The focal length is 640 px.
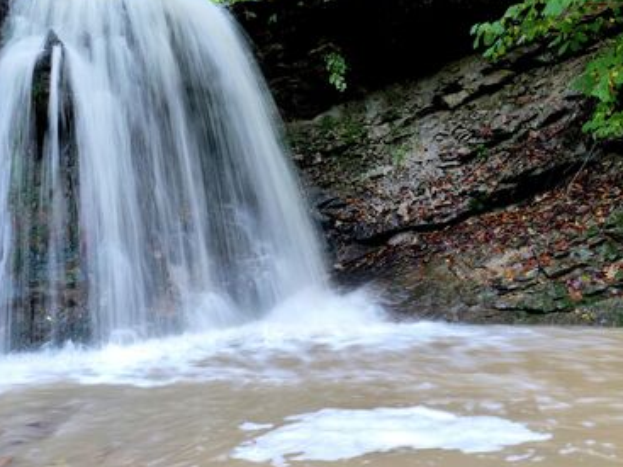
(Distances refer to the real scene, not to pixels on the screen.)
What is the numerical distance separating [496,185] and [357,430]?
197 inches

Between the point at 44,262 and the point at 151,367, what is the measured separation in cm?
192

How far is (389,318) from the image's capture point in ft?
20.2

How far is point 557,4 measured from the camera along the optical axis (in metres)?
5.18

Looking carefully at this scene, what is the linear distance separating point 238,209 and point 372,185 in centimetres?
174

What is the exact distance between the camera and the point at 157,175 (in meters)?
7.11

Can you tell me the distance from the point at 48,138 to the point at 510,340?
484 centimetres

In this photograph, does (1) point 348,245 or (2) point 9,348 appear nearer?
(2) point 9,348

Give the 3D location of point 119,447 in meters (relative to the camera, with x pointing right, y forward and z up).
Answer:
(-0.84, 2.92, -0.95)

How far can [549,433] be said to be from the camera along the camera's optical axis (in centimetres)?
254

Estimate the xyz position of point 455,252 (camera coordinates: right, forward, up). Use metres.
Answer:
(1.53, 6.63, -0.20)

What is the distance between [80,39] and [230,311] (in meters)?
3.57

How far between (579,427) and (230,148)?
5992 millimetres

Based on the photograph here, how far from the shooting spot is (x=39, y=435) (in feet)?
10.6

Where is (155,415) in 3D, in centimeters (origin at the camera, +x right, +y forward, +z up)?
(-81, 344, -95)

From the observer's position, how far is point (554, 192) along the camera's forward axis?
6871 millimetres

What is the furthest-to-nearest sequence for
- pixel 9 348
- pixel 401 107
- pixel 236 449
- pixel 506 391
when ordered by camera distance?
pixel 401 107 > pixel 9 348 > pixel 506 391 > pixel 236 449

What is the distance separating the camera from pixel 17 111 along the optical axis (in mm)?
6569

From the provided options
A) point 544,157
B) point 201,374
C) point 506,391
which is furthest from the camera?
point 544,157

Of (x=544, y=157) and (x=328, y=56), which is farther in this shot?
(x=328, y=56)

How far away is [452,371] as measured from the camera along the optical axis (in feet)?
12.8

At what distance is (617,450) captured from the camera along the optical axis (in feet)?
7.47

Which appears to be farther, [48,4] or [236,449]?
[48,4]
